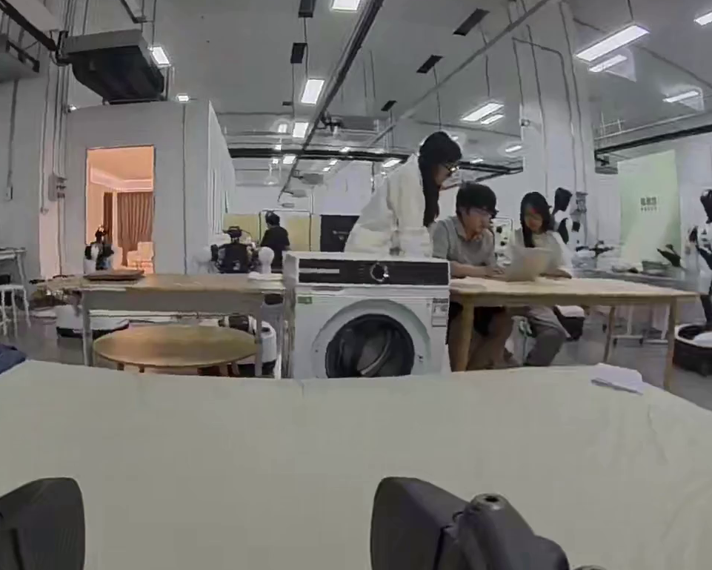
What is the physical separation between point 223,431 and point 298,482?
198 millimetres

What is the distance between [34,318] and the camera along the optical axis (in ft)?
11.910

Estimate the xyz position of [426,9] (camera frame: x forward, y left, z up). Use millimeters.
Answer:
(6777, -1627, 4931)

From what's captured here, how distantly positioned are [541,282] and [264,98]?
8048 millimetres

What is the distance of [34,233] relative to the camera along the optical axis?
459.8 cm

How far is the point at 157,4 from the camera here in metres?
5.652

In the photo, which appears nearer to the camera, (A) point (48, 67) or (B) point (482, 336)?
(B) point (482, 336)

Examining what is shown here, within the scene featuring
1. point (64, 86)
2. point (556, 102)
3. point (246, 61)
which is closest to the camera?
point (64, 86)

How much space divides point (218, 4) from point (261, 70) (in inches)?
87.14

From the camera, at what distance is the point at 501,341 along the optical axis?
93.06 inches

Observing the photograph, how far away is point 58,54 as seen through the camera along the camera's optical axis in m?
4.164

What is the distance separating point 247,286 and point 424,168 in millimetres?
1073

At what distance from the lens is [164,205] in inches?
228.03

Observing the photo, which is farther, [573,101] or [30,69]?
[573,101]

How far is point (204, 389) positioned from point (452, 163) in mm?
1644

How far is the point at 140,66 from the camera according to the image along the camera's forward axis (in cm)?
448.7

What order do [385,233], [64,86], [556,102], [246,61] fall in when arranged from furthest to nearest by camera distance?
1. [246,61]
2. [556,102]
3. [64,86]
4. [385,233]

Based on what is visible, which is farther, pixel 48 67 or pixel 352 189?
pixel 352 189

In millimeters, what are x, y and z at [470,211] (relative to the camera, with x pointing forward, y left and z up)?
(2381, -663, 407)

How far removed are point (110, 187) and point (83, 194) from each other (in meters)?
0.620

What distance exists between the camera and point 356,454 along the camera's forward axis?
0.637 metres

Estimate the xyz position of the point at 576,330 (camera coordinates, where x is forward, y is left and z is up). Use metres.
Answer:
(4.232, -2.396, -0.457)

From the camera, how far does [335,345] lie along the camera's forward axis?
1548 mm
